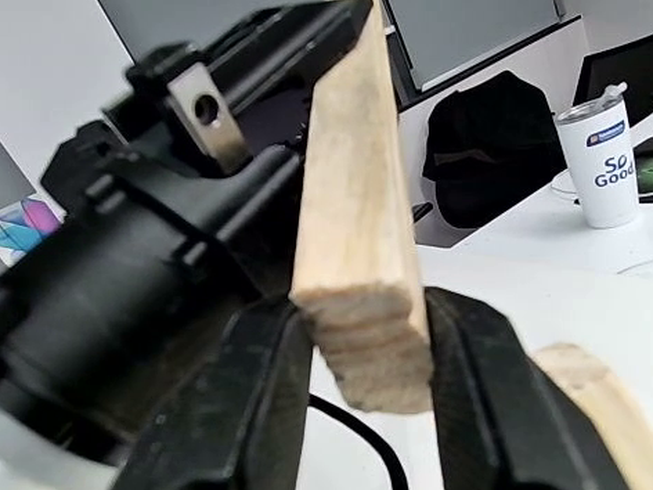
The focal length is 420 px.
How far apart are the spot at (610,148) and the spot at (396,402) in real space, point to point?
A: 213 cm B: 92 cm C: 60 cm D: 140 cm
C: 60 cm

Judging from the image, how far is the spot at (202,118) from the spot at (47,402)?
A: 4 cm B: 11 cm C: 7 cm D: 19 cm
C: 7 cm

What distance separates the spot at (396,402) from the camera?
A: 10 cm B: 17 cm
A: 10 cm

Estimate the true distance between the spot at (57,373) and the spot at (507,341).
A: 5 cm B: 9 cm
B: 9 cm

